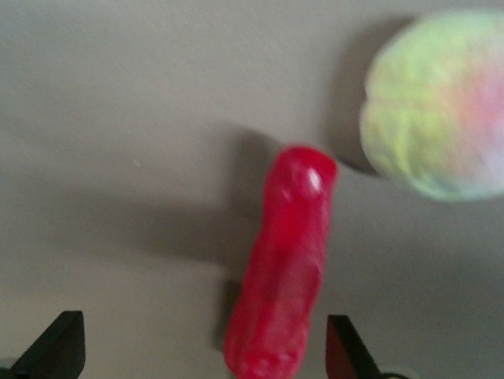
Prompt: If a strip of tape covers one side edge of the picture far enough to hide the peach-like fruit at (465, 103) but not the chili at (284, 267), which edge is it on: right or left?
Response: right

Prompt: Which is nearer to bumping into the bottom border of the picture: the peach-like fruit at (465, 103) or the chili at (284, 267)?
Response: the chili

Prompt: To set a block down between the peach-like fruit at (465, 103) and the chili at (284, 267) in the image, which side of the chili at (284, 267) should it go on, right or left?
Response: right

